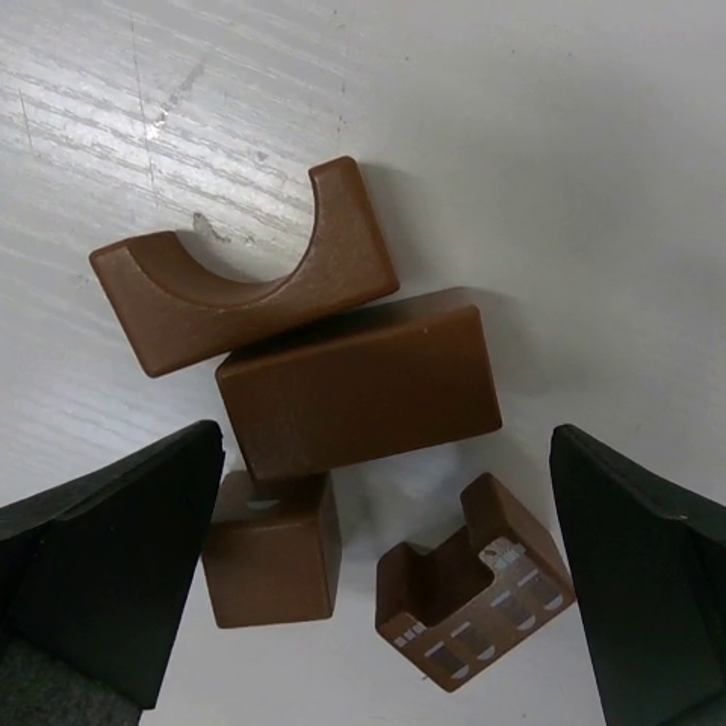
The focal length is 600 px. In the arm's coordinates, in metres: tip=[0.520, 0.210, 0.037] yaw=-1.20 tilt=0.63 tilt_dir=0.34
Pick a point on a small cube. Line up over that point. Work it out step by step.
Small cube: pixel (273, 548)
Going straight down, the gripper lands at: (383, 434)
Offset right in the image ≈ -0.025 m
Offset up in the image ≈ -0.023 m
Image right, in the arm's axes = (cos(yaw), sin(yaw)) = (cos(-1.20), sin(-1.20)) = (0.362, -0.932)
Image up, in the arm's axes = (-sin(yaw), cos(yaw)) = (0.932, 0.362)
Move = offset right · image right + offset up · image up = -0.025 · (0.362, -0.932) + (-0.023) · (0.932, 0.362) = (-0.030, 0.015) m
Goal = tip + move = (0.520, 0.210) + (-0.030, 0.015) = (0.490, 0.225) m
Distance to move = √((-0.030)² + 0.015²) = 0.034 m
Lined up already (within 0.02 m)? 0.034 ≥ 0.02, so no
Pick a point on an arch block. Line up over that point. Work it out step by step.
Arch block: pixel (259, 315)
Going straight down, the gripper lands at: (383, 434)
Offset right in the image ≈ -0.026 m
Offset up in the image ≈ 0.033 m
Image right, in the arm's axes = (cos(yaw), sin(yaw)) = (cos(-1.20), sin(-1.20)) = (0.362, -0.932)
Image up, in the arm's axes = (-sin(yaw), cos(yaw)) = (0.932, 0.362)
Move = offset right · image right + offset up · image up = -0.026 · (0.362, -0.932) + 0.033 · (0.932, 0.362) = (0.021, 0.036) m
Goal = tip + move = (0.520, 0.210) + (0.021, 0.036) = (0.541, 0.246) m
Distance to move = √(0.021² + 0.036²) = 0.042 m
Lined up already (within 0.02 m)? 0.042 ≥ 0.02, so no
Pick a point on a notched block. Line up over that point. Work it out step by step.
Notched block: pixel (474, 601)
Going straight down, the gripper lands at: (383, 434)
Offset right in the image ≈ 0.023 m
Offset up in the image ≈ -0.040 m
Image right, in the arm's axes = (cos(yaw), sin(yaw)) = (cos(-1.20), sin(-1.20)) = (0.362, -0.932)
Image up, in the arm's axes = (-sin(yaw), cos(yaw)) = (0.932, 0.362)
Move = offset right · image right + offset up · image up = 0.023 · (0.362, -0.932) + (-0.040) · (0.932, 0.362) = (-0.029, -0.036) m
Goal = tip + move = (0.520, 0.210) + (-0.029, -0.036) = (0.491, 0.174) m
Distance to move = √((-0.029)² + (-0.036)²) = 0.046 m
Lined up already (within 0.02 m)? 0.046 ≥ 0.02, so no
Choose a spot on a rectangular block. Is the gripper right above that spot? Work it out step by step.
Rectangular block: pixel (360, 386)
Going straight down, the gripper lands at: (383, 434)
Offset right in the image ≈ -0.004 m
Offset up in the image ≈ 0.017 m
Image right, in the arm's axes = (cos(yaw), sin(yaw)) = (cos(-1.20), sin(-1.20)) = (0.362, -0.932)
Image up, in the arm's axes = (-sin(yaw), cos(yaw)) = (0.932, 0.362)
Move = offset right · image right + offset up · image up = -0.004 · (0.362, -0.932) + 0.017 · (0.932, 0.362) = (0.014, 0.010) m
Goal = tip + move = (0.520, 0.210) + (0.014, 0.010) = (0.534, 0.220) m
Distance to move = √(0.014² + 0.010²) = 0.017 m
Lined up (within 0.02 m)? 0.017 < 0.02, so yes
